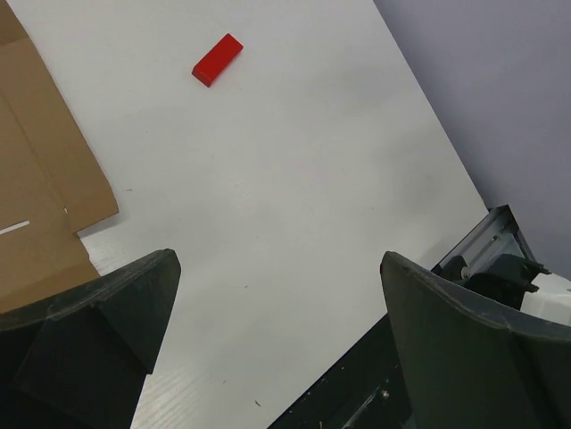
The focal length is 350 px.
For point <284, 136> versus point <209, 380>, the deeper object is point <284, 136>.
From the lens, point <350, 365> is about 453 millimeters away.
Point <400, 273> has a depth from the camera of 125 millimeters.
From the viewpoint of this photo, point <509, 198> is 700 millimeters away.
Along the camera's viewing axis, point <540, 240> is 689 millimeters out.
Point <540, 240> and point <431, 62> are 420 millimeters apart.
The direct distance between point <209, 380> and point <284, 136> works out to 325 millimeters.
